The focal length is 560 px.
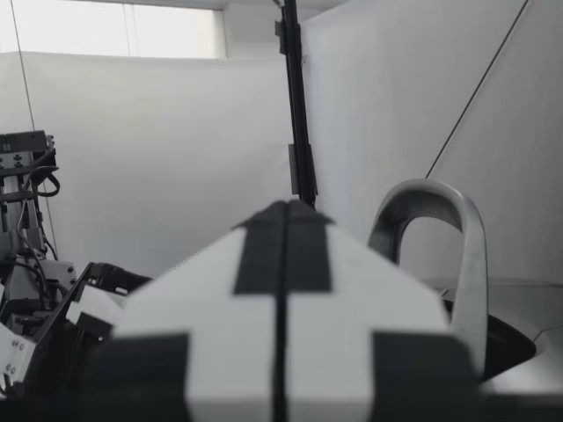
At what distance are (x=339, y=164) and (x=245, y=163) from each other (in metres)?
0.284

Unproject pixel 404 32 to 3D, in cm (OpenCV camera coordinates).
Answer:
(14.9, -22.3, 66.8)

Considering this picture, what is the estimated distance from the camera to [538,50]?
0.509 meters

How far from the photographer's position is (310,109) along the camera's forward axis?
909 mm

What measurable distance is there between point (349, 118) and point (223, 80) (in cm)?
36.1

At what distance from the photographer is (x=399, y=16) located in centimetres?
66.9

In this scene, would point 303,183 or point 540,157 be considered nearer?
point 540,157

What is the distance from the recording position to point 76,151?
1.029 metres

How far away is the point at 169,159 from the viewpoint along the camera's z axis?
1065 mm

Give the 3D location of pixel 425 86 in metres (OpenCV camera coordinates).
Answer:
(0.171, -0.155, 0.654)

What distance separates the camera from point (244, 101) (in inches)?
43.12

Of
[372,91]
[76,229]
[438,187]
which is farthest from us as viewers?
[76,229]

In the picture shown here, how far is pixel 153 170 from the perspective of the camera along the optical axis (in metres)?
1.060

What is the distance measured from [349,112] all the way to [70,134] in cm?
52.7

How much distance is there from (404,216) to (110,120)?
2.637ft

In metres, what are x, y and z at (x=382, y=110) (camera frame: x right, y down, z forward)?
(0.136, -0.144, 0.740)

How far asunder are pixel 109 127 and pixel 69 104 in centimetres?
7.9

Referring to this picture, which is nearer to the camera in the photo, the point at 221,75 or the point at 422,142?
the point at 422,142

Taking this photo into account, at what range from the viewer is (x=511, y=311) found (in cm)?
36.3

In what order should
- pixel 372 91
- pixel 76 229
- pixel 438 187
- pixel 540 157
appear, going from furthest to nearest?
1. pixel 76 229
2. pixel 372 91
3. pixel 540 157
4. pixel 438 187

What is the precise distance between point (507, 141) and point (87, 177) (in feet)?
2.470

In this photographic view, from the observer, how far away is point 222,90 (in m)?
1.082

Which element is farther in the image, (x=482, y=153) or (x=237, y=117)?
(x=237, y=117)
